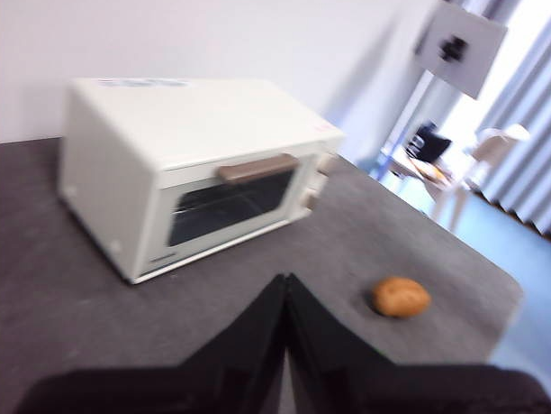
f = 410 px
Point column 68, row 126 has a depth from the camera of 53.1 cm.
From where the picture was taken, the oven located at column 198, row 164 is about 46.0 cm away.
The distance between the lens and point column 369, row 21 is 122.0 cm.
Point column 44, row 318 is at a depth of 47.3 cm.
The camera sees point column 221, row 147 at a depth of 49.3 cm.
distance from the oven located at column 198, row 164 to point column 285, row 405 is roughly 29.7 cm
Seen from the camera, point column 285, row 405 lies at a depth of 48.1 cm.
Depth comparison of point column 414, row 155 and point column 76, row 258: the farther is point column 414, row 155.
